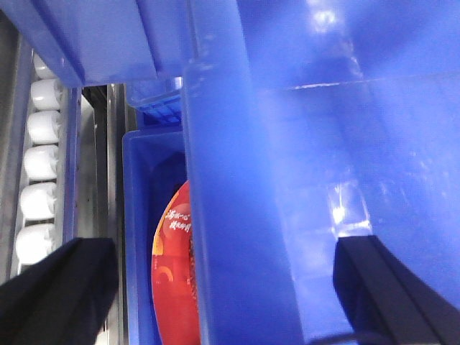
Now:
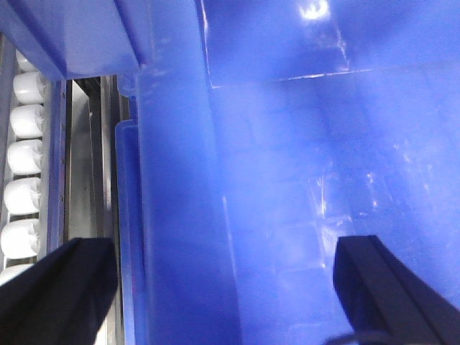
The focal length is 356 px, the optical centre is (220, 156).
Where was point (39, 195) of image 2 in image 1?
[54, 200]
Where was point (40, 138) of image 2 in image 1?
[56, 144]
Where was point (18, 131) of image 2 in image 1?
[34, 136]
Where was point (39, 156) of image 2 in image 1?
[55, 161]
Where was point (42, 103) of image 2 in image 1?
[58, 110]
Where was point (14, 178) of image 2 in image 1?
[30, 183]
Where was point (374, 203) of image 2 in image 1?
[393, 210]
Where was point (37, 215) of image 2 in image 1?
[51, 221]
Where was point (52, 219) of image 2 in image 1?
[67, 224]
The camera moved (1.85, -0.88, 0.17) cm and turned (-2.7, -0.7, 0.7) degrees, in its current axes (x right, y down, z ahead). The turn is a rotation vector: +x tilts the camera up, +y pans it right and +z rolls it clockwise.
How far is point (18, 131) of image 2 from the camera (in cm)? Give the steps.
Match in image 1: (34, 136)
Lens distortion: small
Without the rotation = (34, 136) rotated by (2.7, 0.7, -0.7) degrees = (39, 122)
Shift in x = 39 − 18 = 21 px
Pixels from centre = 39 − 220 = -181 px
Depth = (focal length × move right − pixels from centre × move ahead) / shift = (356 × 1.85 − (-181) × 0.17) / 21 = (658.6 − (-30.77)) / 21 = 689.37 / 21 = 32.8 cm
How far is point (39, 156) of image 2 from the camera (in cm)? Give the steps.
Match in image 1: (55, 161)
Lens distortion: small
Without the rotation = (55, 161) rotated by (2.7, 0.7, -0.7) degrees = (60, 146)
Shift in x = 60 − 39 = 21 px
Pixels from centre = 60 − 220 = -160 px
Depth = (focal length × move right − pixels from centre × move ahead) / shift = (356 × 1.85 − (-160) × 0.17) / 21 = (658.6 − (-27.2)) / 21 = 685.8 / 21 = 32.7 cm
